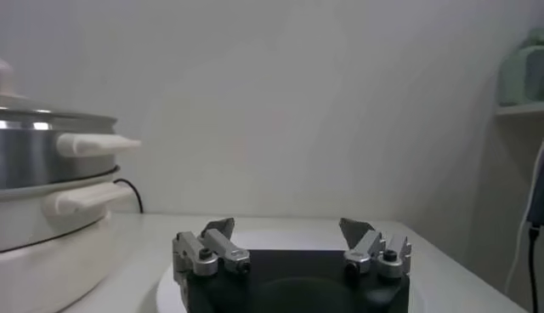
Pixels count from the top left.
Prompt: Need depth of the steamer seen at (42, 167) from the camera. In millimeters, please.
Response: It's about 270 millimeters away.

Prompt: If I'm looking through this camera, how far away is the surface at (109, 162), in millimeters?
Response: 360 millimeters, roughly.

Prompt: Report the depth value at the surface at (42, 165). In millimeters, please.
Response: It's 270 millimeters away.

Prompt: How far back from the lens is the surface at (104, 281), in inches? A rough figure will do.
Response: I'd say 15 inches.

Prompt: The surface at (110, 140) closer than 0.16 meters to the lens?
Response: no

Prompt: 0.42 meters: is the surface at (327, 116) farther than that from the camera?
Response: yes

